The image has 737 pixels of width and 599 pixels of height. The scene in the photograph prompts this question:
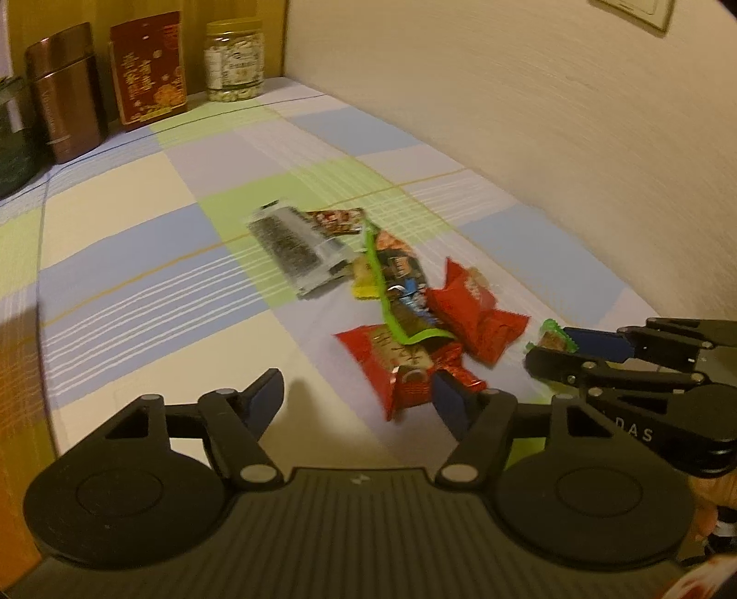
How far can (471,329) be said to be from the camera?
0.184 metres

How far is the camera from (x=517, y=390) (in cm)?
19.3

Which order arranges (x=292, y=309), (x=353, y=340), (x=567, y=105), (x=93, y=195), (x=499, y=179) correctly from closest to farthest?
(x=353, y=340), (x=292, y=309), (x=567, y=105), (x=93, y=195), (x=499, y=179)

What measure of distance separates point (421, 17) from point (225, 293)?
0.396 m

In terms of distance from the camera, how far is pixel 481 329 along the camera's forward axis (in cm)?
19.7

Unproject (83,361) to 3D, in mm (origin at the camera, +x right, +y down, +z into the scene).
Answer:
(-177, 45, 166)

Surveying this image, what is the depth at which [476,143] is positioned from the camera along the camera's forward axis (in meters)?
0.367

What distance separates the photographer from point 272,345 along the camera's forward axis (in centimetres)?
19.7

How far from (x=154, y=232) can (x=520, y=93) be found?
38.0 centimetres

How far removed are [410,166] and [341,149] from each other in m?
0.083

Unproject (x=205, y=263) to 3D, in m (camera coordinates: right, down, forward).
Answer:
(-0.112, -0.021, 0.234)

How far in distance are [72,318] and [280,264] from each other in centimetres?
16.4

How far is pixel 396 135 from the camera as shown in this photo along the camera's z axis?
1.389 feet

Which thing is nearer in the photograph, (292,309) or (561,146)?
(292,309)

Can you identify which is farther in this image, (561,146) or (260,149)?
(260,149)

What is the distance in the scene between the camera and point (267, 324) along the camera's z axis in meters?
0.207

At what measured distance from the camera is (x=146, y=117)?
1.281 ft

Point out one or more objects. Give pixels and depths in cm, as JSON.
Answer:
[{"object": "red snack packet", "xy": [400, 364], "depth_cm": 16.2}]
